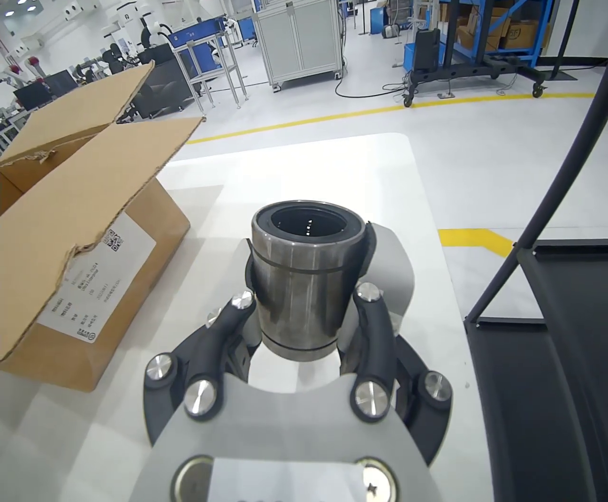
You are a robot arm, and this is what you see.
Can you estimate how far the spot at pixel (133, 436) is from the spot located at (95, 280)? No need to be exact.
Approximately 6 inches.
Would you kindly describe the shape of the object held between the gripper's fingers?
It is a cylinder with a round opening at the top.
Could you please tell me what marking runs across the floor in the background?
A yellow line runs across the floor.
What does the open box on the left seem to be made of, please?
It seems to be made of brown cardboard.
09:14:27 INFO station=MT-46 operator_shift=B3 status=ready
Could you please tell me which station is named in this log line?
The station named in the log line is MT-46.
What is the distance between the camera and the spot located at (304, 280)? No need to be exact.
Approximately 3 inches.
